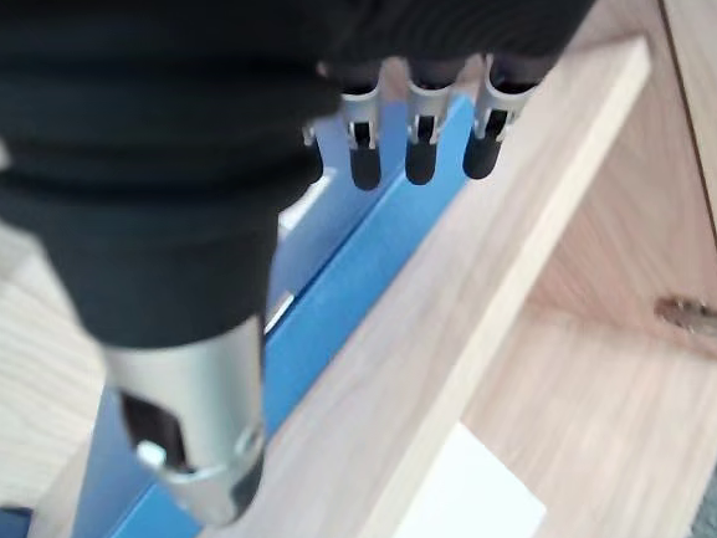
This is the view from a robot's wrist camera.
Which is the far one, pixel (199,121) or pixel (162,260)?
pixel (162,260)

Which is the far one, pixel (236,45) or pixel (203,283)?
pixel (203,283)

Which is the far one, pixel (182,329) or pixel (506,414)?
pixel (506,414)

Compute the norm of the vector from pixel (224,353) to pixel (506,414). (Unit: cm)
53.9

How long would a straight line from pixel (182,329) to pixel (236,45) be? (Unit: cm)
5.7

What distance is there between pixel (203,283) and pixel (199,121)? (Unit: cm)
4.0

